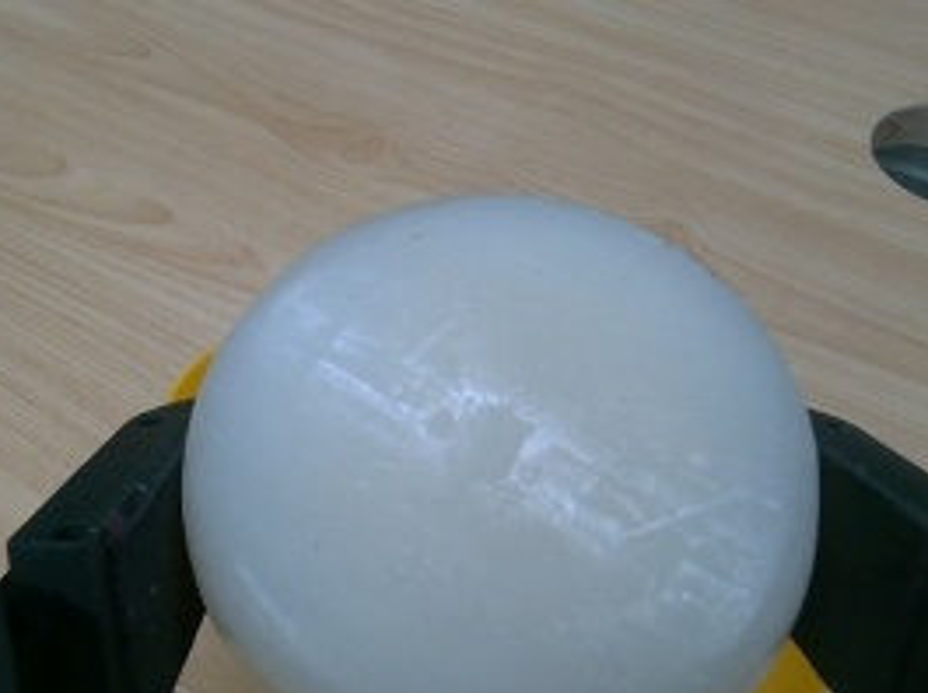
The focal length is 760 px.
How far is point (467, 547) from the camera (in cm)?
6.9
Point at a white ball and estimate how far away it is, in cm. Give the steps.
Location: (502, 467)
Edges: (187, 500), (814, 500)
Apparent size = 814 - 187 = 627 px
Real size ≈ 6.2 cm
Distance = focal length · real size / apparent size = 760 · 6.2 / 627 = 7.5 cm
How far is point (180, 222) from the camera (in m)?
0.250
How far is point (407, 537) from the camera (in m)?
0.070
